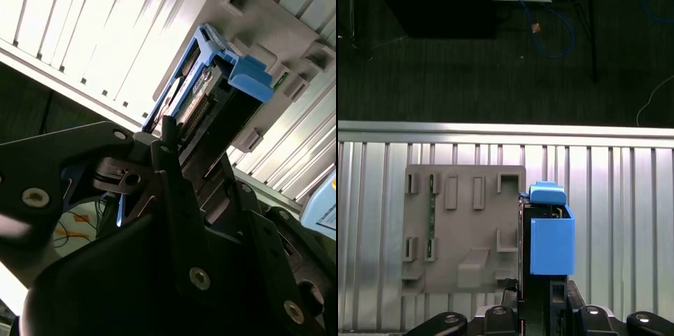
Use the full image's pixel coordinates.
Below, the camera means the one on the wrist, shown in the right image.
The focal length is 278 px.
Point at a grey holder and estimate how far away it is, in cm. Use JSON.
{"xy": [463, 225], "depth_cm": 46.9}
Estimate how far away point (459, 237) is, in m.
0.47
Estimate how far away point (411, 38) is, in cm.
130.6
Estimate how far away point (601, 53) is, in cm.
134.4
